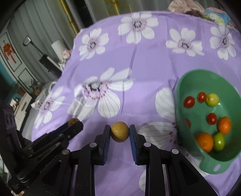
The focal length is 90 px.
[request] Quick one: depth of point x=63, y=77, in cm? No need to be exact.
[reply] 47 cm
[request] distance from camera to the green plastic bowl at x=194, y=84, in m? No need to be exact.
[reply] 0.17 m
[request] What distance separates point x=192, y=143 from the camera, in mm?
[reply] 84 mm
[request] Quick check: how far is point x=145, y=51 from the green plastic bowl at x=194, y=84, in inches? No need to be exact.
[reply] 12 in
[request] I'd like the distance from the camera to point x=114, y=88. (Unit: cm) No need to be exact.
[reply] 26 cm
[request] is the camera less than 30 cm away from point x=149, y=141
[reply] Yes
